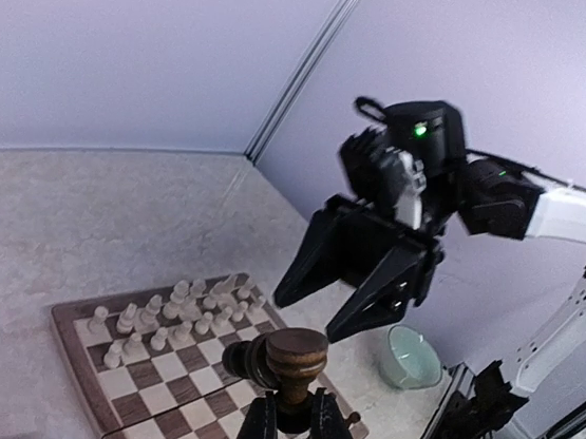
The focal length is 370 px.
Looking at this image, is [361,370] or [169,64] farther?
[169,64]

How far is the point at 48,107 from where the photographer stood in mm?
502

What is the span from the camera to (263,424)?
7.5cm

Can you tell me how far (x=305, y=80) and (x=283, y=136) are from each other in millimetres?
157

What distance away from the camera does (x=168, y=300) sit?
0.42 m

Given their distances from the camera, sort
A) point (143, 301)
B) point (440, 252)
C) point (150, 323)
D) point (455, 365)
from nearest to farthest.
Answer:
point (440, 252), point (150, 323), point (143, 301), point (455, 365)

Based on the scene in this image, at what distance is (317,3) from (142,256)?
661 millimetres

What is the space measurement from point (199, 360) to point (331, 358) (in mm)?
228

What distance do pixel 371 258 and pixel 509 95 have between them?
57.4cm

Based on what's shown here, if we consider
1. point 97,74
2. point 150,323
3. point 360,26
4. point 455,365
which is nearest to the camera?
point 150,323

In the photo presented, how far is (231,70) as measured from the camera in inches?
29.06

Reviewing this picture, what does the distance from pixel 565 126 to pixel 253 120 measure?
27.88 inches

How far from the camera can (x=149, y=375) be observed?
329mm

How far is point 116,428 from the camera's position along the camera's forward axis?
267mm

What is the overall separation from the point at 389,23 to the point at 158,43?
50.4 centimetres

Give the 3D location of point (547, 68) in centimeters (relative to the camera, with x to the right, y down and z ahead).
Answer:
(49.1, -29.4, 56.3)

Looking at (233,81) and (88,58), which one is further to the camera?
(233,81)

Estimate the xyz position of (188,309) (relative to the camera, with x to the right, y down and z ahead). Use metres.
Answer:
(-0.124, 0.107, 0.422)

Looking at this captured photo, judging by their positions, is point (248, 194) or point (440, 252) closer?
point (440, 252)

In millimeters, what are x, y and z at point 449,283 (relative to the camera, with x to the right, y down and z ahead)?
(331, 134, 735)

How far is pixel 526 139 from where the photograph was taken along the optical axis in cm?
61.3

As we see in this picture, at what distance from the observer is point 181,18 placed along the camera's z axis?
56.8cm

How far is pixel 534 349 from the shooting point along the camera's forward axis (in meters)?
0.43
